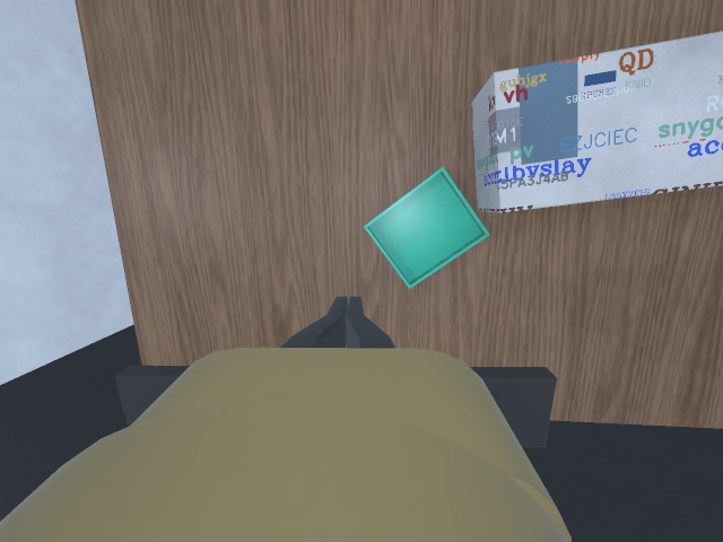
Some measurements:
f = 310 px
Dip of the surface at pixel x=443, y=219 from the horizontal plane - 0°
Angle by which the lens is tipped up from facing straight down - 13°
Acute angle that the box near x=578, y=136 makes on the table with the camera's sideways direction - 7°
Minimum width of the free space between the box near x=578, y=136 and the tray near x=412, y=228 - 0.2 inches
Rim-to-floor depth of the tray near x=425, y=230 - 0.4 inches
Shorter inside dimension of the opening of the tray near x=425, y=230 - 2.3 inches
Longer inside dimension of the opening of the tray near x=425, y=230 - 2.8 inches
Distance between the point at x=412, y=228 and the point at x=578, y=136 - 4.8 inches
